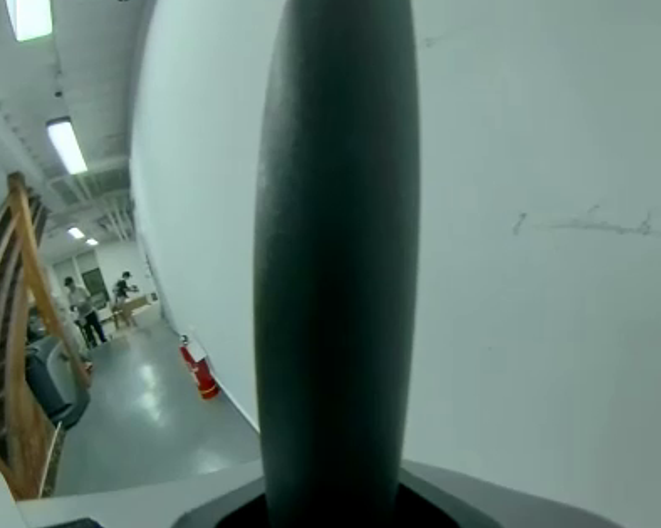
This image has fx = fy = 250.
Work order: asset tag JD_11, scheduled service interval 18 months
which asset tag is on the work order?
The asset tag is JD_11.
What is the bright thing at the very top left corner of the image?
That's a ceiling light.
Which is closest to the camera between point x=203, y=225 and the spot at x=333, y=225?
spot at x=333, y=225
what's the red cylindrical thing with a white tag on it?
It's a fire extinguisher.
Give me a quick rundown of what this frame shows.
A wide-angle view of a workshop-like room with a large dark tapered shape in front of a pale wall, and a grey floor, a fire extinguisher and two people in the background on the left.
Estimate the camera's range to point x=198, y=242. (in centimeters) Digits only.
79.3
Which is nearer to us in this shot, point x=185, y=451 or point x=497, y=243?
point x=497, y=243
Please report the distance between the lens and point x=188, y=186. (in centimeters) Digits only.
74.0
